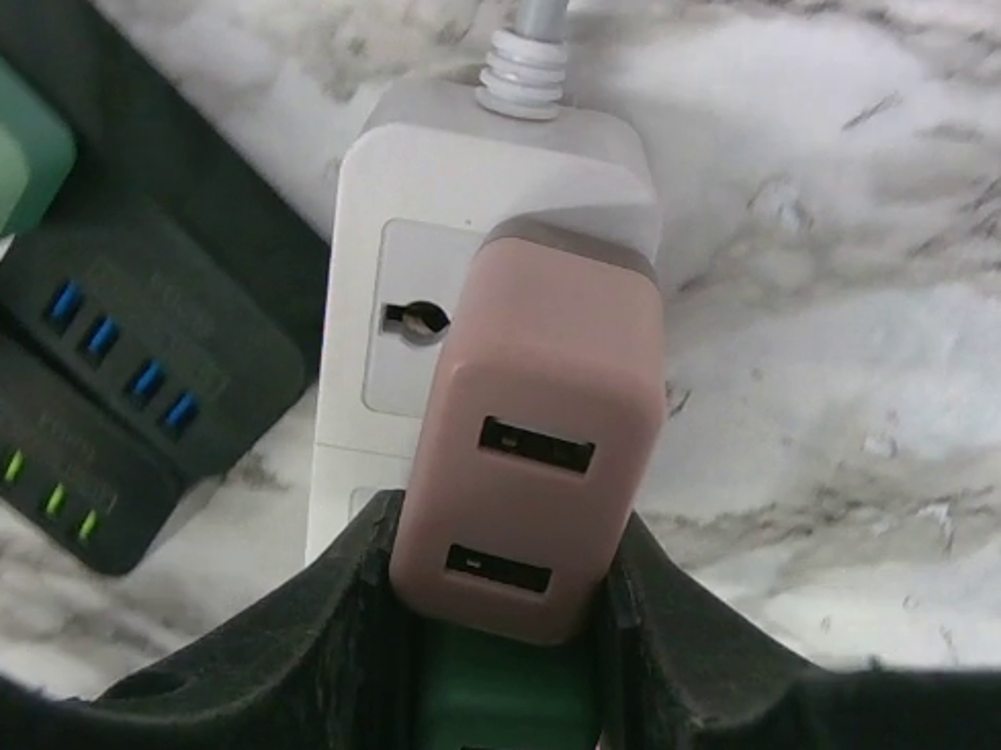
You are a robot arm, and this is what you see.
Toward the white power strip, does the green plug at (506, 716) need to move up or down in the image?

up

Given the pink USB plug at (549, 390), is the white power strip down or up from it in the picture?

up

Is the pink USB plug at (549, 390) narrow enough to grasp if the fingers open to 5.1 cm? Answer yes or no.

yes

